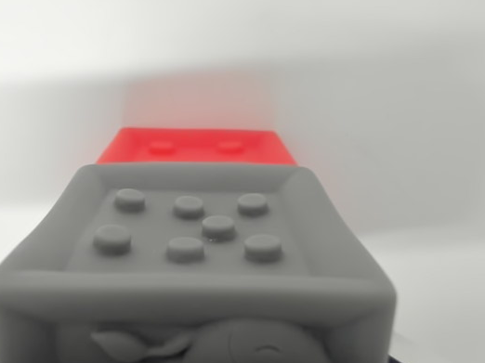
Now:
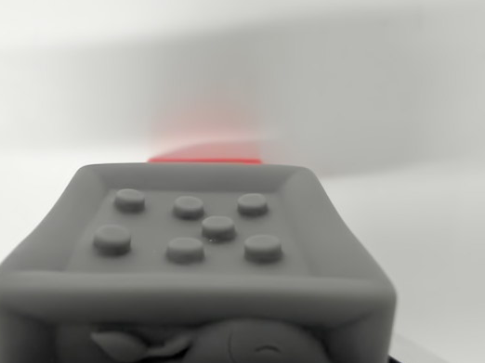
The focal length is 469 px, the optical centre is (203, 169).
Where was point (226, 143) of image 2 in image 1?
[229, 109]
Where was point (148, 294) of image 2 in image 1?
moved
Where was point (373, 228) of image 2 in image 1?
[424, 230]
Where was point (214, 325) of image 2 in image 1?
moved
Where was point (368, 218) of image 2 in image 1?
[417, 216]
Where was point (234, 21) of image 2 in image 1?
out of view
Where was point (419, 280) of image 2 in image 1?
[479, 299]
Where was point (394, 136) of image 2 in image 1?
[459, 105]
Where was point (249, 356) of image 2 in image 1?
moved
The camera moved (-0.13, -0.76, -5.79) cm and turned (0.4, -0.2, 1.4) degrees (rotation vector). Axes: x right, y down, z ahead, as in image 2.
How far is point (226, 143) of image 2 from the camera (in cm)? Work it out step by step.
In image 1: (229, 109)
Lens distortion: small
With the camera's turn undone = (229, 109) rotated by (-0.4, 0.2, -1.4) degrees = (229, 112)
Disparity in y = 112 − 143 = -31 px
Pixels from centre = 112 − 169 = -57 px
Depth = (focal length × move down − pixels from centre × move ahead) / disparity = (469 × (-0.76) − (-57) × (-5.79)) / (-31) = (-356.44 − 330.03) / (-31) = -686.47 / (-31) = 22.1 cm
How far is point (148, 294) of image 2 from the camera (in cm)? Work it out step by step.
In image 1: it moved, so can't triangulate
Estimated depth ≈ 6.6 cm
